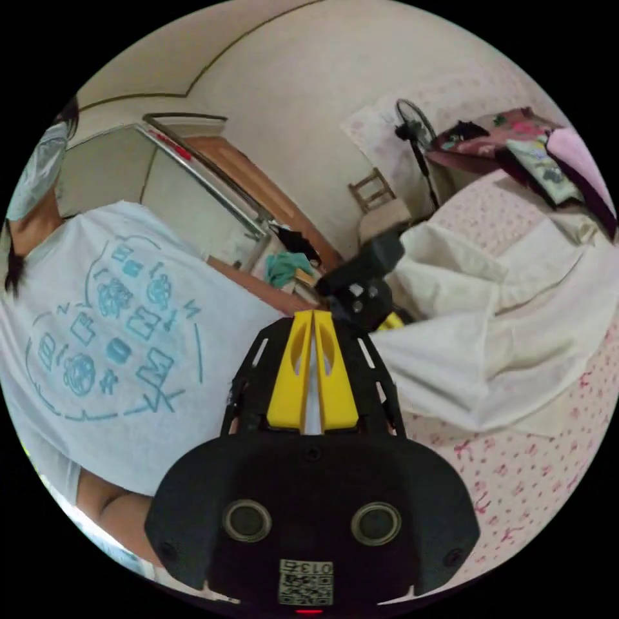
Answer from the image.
Work out how far pixel 259,263 is from the camera's viewpoint. Give it in meters.
0.83 meters.
Checking: how far is pixel 451,227 from my camera right now, in meters?
0.39 meters.
Which one is closer up, pixel 358,222 or pixel 294,249?
Pixel 294,249.
Pixel 391,176 is it farther from camera than pixel 340,209?
No.
Find the depth of pixel 425,203. Give it in meters.
1.40 meters.
